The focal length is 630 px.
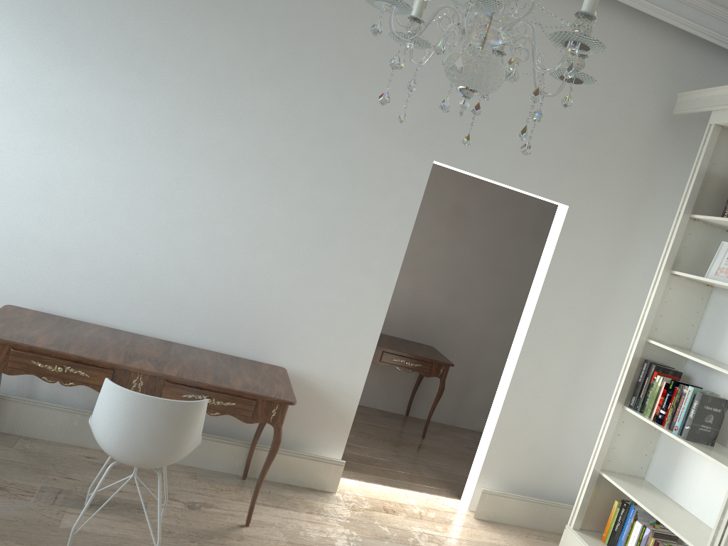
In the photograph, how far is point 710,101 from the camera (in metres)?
3.49

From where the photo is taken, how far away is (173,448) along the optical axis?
2.50 meters

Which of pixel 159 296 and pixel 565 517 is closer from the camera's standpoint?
pixel 159 296

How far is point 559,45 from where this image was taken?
4.64ft

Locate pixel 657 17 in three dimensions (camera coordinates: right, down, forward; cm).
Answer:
(169, -147, 364)

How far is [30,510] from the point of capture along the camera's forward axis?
2.66m

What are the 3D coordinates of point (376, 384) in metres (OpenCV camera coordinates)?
(0.11, 0.97, 5.47)

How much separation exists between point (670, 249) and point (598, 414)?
1.21m

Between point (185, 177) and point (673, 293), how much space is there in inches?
110

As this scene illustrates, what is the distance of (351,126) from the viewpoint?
136 inches

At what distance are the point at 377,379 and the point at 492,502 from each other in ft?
5.78

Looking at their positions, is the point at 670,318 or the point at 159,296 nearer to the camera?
the point at 159,296

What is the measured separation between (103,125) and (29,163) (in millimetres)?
405

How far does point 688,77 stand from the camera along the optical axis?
3.84m

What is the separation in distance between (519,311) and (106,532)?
3.95m

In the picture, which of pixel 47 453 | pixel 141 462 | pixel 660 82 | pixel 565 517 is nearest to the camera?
pixel 141 462

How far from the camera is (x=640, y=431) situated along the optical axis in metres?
3.70

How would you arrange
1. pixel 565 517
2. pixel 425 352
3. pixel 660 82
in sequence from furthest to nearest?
1. pixel 425 352
2. pixel 565 517
3. pixel 660 82

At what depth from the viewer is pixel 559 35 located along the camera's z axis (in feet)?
4.48

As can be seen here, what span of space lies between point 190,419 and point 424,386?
3340mm

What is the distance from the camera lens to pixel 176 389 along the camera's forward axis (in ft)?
9.32

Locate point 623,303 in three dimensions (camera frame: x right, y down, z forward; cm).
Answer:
(164, 19, 400)

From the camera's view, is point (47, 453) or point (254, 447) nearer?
point (47, 453)
